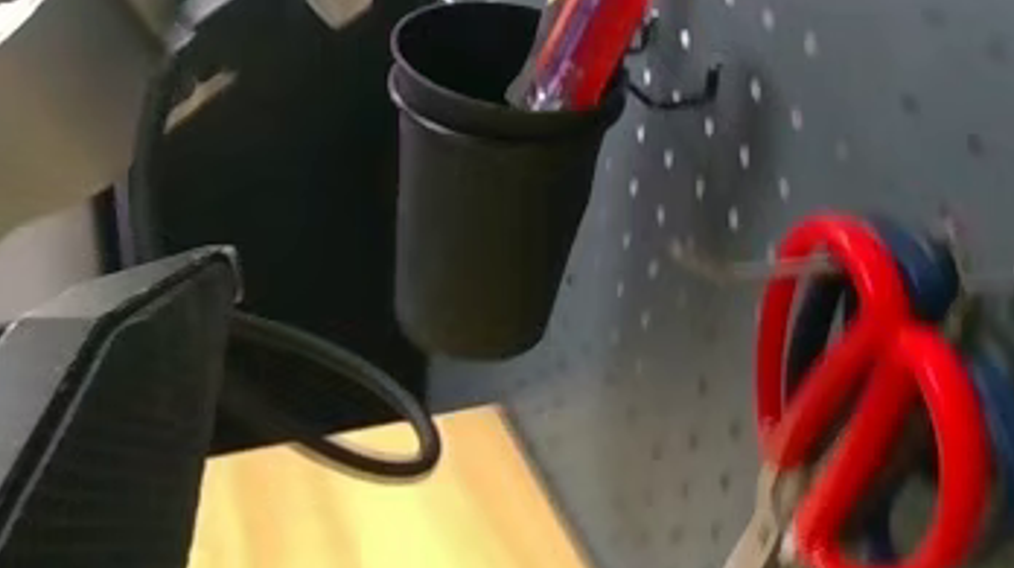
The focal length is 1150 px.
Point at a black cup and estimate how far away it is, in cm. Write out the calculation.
Location: (485, 281)
Edges: (400, 182), (592, 182)
Apparent span = 592 - 400 = 192 px
Real span ~ 7.2 cm
Depth = focal length * real span / apparent span = 1150 * 7.2 / 192 = 43.1 cm
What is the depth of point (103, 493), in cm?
7.6
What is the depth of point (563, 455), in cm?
59.4
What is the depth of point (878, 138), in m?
0.326
